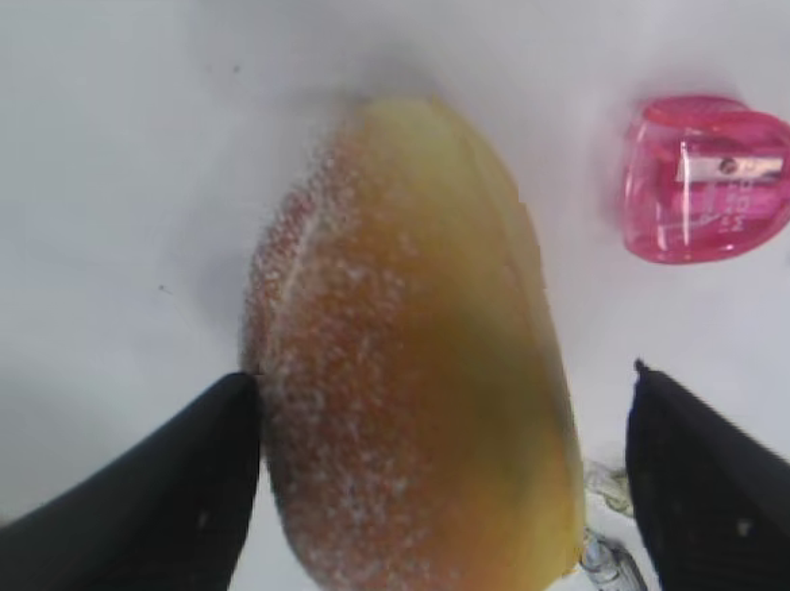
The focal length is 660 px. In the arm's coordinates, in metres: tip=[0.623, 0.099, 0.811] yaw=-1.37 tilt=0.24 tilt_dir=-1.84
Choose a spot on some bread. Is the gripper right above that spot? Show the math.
Bread: pixel (412, 363)
Where the gripper would land: (445, 419)
Offset right in the image ≈ -0.008 m
Offset up in the image ≈ 0.022 m
Image right, in the arm's axes = (cos(yaw), sin(yaw)) = (cos(-1.37), sin(-1.37)) = (0.199, -0.980)
Image up, in the arm's axes = (-sin(yaw), cos(yaw)) = (0.980, 0.199)
Move = offset right · image right + offset up · image up = -0.008 · (0.199, -0.980) + 0.022 · (0.980, 0.199) = (0.020, 0.012) m
New position = tip + move = (0.623, 0.099) + (0.020, 0.012) = (0.643, 0.111) m
Length of the move = √(0.020² + 0.012²) = 0.023 m
Lined up (within 0.02 m)? 0.023 ≥ 0.02, so no
